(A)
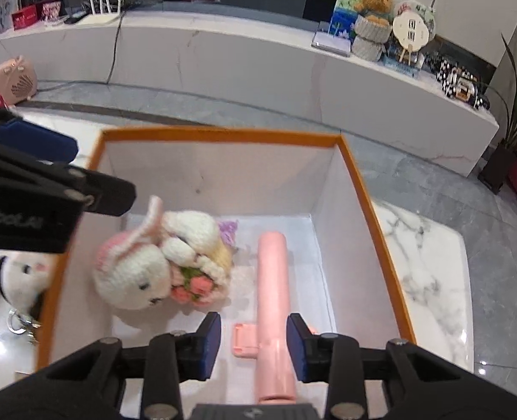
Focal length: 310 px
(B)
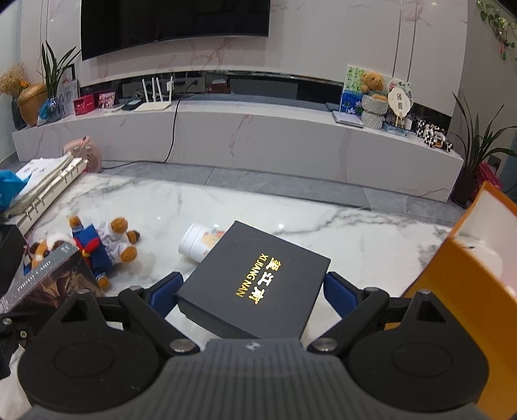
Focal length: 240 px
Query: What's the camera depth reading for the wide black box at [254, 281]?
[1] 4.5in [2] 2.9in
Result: 1
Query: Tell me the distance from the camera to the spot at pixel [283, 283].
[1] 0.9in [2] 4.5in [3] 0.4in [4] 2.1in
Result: 2
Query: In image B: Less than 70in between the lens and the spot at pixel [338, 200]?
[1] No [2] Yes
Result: 2
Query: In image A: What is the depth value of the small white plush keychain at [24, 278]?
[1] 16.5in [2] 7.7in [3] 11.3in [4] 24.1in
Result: 2
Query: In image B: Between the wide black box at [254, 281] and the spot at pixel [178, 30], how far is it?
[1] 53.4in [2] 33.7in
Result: 1
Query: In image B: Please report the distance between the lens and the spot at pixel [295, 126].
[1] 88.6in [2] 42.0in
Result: 2
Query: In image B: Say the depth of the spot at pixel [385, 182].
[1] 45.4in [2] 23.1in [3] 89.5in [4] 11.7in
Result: 1
